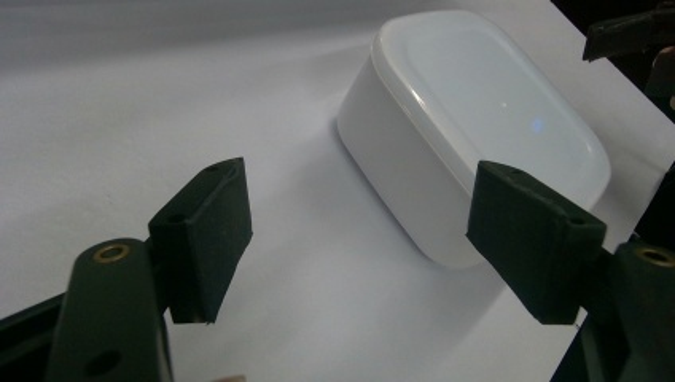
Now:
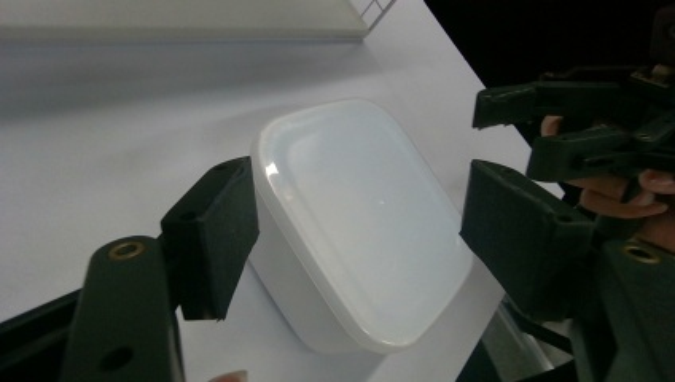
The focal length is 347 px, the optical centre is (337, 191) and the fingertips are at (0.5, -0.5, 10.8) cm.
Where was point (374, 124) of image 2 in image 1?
[483, 34]
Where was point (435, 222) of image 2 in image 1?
[560, 129]
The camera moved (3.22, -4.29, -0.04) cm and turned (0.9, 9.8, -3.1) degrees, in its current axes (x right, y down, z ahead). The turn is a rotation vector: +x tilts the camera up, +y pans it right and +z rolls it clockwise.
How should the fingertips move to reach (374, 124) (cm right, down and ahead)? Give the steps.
Same point in image 1: (483, 34)
Lens distortion: small
With the camera's turn undone = (483, 34) rotated by (-0.9, -9.8, 3.1) degrees = (424, 55)
Disparity in y = 55 - 124 = -69 px
Pixels from centre = 55 - 191 = -136 px
Depth = (focal length * move down - pixels from centre * move ahead) / disparity = (347 * (-4.29) - (-136) * (-0.04)) / (-69) = (-1488.63 - 5.44) / (-69) = -1494.07 / (-69) = 21.7 cm
Right of the camera = (x - centre x) * depth / focal length = (374 - 337) * 21.7 / 347 = 2.3 cm
Down from the camera = (y - centre y) * depth / focal length = (124 - 191) * 21.7 / 347 = -4.2 cm
From the fingertips = (right, down, depth) - fingertips = (2.3, -4.2, 21.7) - (0.5, -0.5, 10.8) = (1.8, -3.7, 10.9) cm
Between the fingers? no
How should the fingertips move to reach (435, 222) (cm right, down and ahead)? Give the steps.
Same point in image 1: (560, 129)
Lens distortion: small
With the camera's turn undone = (560, 129) rotated by (-0.9, -9.8, 3.1) degrees = (486, 149)
Disparity in y = 149 - 222 = -73 px
Pixels from centre = 149 - 191 = -42 px
Depth = (focal length * move down - pixels from centre * move ahead) / disparity = (347 * (-4.29) - (-42) * (-0.04)) / (-73) = (-1488.63 - 1.68) / (-73) = -1490.31 / (-73) = 20.4 cm
Right of the camera = (x - centre x) * depth / focal length = (435 - 337) * 20.4 / 347 = 5.8 cm
Down from the camera = (y - centre y) * depth / focal length = (222 - 191) * 20.4 / 347 = 1.8 cm
From the fingertips = (right, down, depth) - fingertips = (5.8, 1.8, 20.4) - (0.5, -0.5, 10.8) = (5.3, 2.3, 9.6) cm
Between the fingers? no
